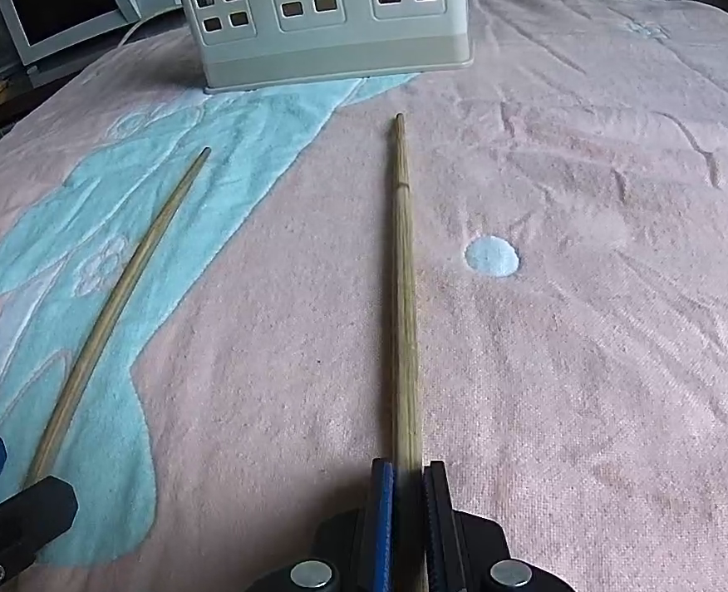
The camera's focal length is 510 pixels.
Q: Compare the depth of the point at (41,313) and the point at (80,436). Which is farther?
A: The point at (41,313).
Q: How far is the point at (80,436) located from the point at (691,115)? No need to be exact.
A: 330 mm.
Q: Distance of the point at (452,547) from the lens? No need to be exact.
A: 82 mm.
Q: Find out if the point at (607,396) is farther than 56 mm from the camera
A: Yes.
